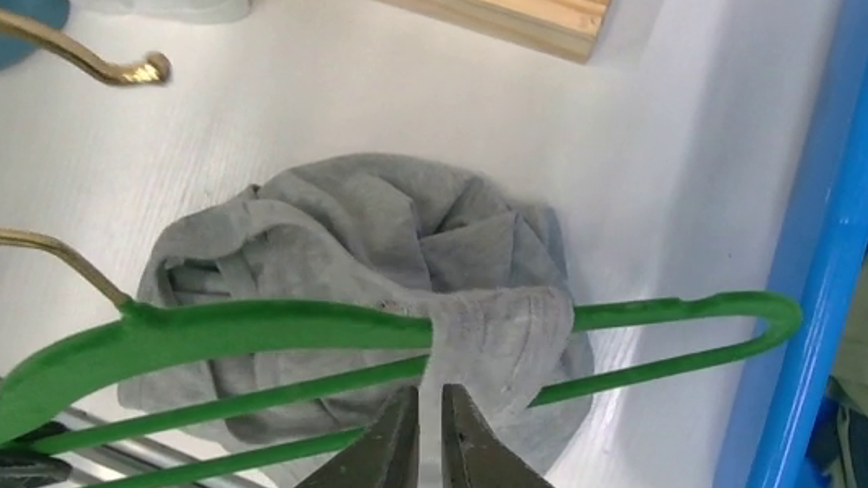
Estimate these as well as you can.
the blue bin at pixel <865, 85> lateral offset: right by 16.8 centimeters
estimated depth of the blue bin at pixel <865, 85>: 24.5 centimeters
